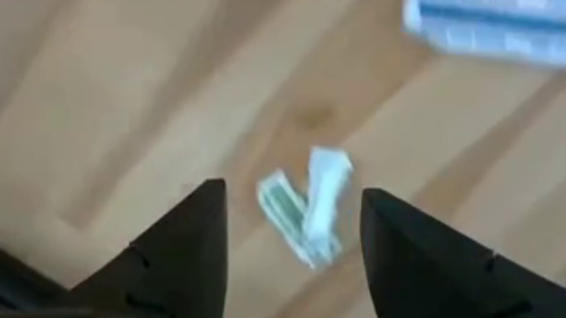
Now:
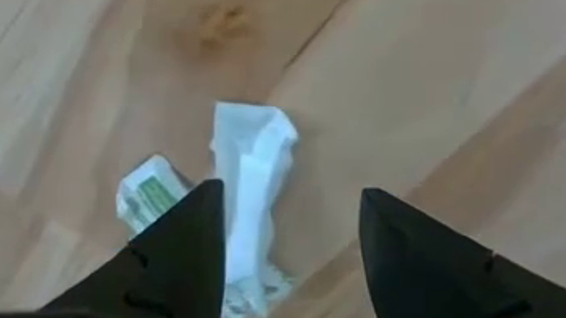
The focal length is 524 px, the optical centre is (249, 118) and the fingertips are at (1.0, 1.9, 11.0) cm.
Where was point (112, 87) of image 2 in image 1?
[265, 137]
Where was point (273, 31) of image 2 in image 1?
[344, 117]
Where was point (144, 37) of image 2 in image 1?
[284, 115]
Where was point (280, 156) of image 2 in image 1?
[342, 175]
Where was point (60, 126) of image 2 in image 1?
[237, 154]
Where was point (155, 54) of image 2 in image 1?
[288, 123]
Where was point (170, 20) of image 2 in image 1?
[297, 109]
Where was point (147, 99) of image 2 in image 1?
[281, 144]
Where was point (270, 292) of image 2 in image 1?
[333, 249]
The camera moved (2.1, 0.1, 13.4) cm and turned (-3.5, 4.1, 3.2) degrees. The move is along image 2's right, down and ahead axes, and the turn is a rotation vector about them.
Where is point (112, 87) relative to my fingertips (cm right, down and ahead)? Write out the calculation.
Same point in image 1: (265, 137)
Lens distortion: small
Without the rotation = (265, 137) rotated by (3.5, -4.1, -3.2) degrees = (228, 105)
Parallax in x = 228 - 112 = 116 px
Pixels from centre = 228 - 249 = -21 px
Depth = (focal length * move right - pixels from centre * move ahead) / parallax = (524 * 2.1 - (-21) * 13.4) / 116 = (1100.4 - (-281.4)) / 116 = 1381.8 / 116 = 11.9 cm
Right of the camera = (x - centre x) * depth / focal length = (112 - 249) * 11.9 / 524 = -3.1 cm
Down from the camera = (y - centre y) * depth / focal length = (87 - 118) * 11.9 / 524 = -0.7 cm
From the fingertips = (right, down, depth) - fingertips = (-3.1, -0.7, 11.9) - (1.0, 1.9, 11.0) = (-4.1, -2.6, 0.9) cm
If I closed now, would that point be between the fingertips? no
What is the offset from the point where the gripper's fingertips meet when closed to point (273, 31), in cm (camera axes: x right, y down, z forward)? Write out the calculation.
Same point in image 1: (344, 117)
Lens distortion: small
Without the rotation = (344, 117) rotated by (3.5, -4.1, -3.2) degrees = (305, 81)
Parallax in y = 81 - 31 = 50 px
Pixels from centre = 81 - 118 = -37 px
Depth = (focal length * move down - pixels from centre * move ahead) / parallax = (524 * 0.1 - (-37) * 13.4) / 50 = (52.4 - (-495.8)) / 50 = 548.2 / 50 = 11.0 cm
Right of the camera = (x - centre x) * depth / focal length = (273 - 249) * 11.0 / 524 = 0.5 cm
Down from the camera = (y - centre y) * depth / focal length = (31 - 118) * 11.0 / 524 = -1.8 cm
From the fingertips = (right, down, depth) - fingertips = (0.5, -1.8, 11.0) - (1.0, 1.9, 11.0) = (-0.5, -3.7, 0.0) cm
If I closed now, would that point be between the fingertips? no
